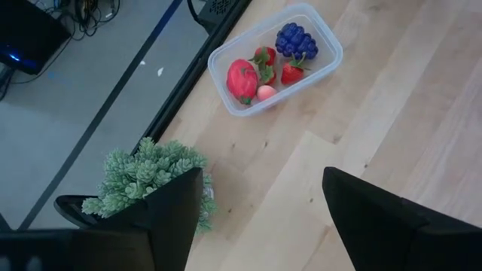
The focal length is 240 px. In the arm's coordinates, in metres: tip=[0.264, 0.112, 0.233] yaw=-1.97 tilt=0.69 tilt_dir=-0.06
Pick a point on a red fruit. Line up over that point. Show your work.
Red fruit: at (242, 82)
Spot straight below the gripper: (297, 201)
Gap right in the picture ≈ -0.065 m
Gap up in the picture ≈ 0.165 m
Picture right, in the arm's axes = (cos(yaw), sin(yaw)) = (cos(-1.97), sin(-1.97)) = (-0.389, -0.921)
Picture up, in the arm's axes = (-sin(yaw), cos(yaw)) = (0.921, -0.389)
Move = gap right × picture right + gap up × picture up = -0.065 × (-0.389, -0.921) + 0.165 × (0.921, -0.389) = (0.177, -0.004) m
Target = tip + move = (0.264, 0.112) + (0.177, -0.004) = (0.441, 0.108) m
Length of the move = √(0.177² + (-0.004)²) = 0.177 m
Lined up already (within 0.02 m)? 0.177 ≥ 0.02, so no
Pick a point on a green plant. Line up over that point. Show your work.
Green plant: at (141, 172)
Spot straight below the gripper: (297, 201)
Gap right in the picture ≈ -0.154 m
Gap up in the picture ≈ 0.026 m
Picture right, in the arm's axes = (cos(yaw), sin(yaw)) = (cos(-1.97), sin(-1.97)) = (-0.389, -0.921)
Picture up, in the arm's axes = (-sin(yaw), cos(yaw)) = (0.921, -0.389)
Move = gap right × picture right + gap up × picture up = -0.154 × (-0.389, -0.921) + 0.026 × (0.921, -0.389) = (0.084, 0.132) m
Target = tip + move = (0.264, 0.112) + (0.084, 0.132) = (0.348, 0.244) m
Length of the move = √(0.084² + 0.132²) = 0.156 m
Lined up already (within 0.02 m)? 0.156 ≥ 0.02, so no
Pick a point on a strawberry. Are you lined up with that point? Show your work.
Strawberry: at (294, 71)
Spot straight below the gripper: (297, 201)
Gap right in the picture ≈ 0.008 m
Gap up in the picture ≈ 0.178 m
Picture right, in the arm's axes = (cos(yaw), sin(yaw)) = (cos(-1.97), sin(-1.97)) = (-0.389, -0.921)
Picture up, in the arm's axes = (-sin(yaw), cos(yaw)) = (0.921, -0.389)
Move = gap right × picture right + gap up × picture up = 0.008 × (-0.389, -0.921) + 0.178 × (0.921, -0.389) = (0.161, -0.077) m
Target = tip + move = (0.264, 0.112) + (0.161, -0.077) = (0.425, 0.035) m
Length of the move = √(0.161² + (-0.077)²) = 0.178 m
Lined up (within 0.02 m)? 0.178 ≥ 0.02, so no
